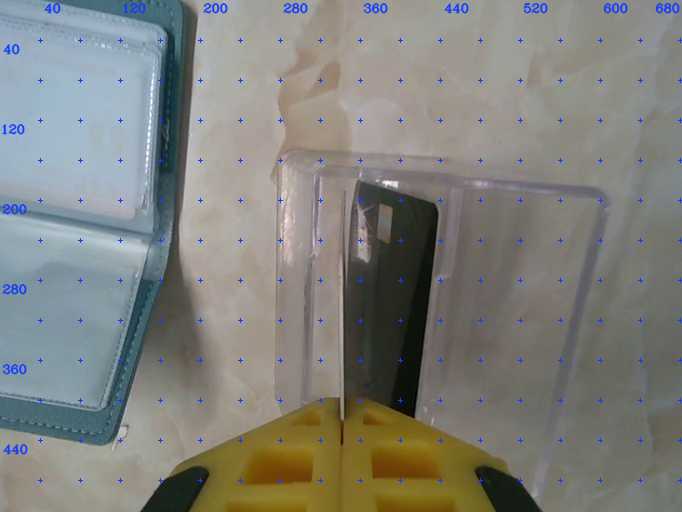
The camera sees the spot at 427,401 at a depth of 18.0 cm.
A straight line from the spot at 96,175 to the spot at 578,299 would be 18.4 cm long.
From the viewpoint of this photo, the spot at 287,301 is 17.0 cm away.
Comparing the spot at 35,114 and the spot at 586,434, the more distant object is the spot at 586,434.
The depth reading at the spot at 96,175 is 14.8 cm.
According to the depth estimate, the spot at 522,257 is 16.1 cm from the camera.
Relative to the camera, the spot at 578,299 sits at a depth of 16.5 cm.
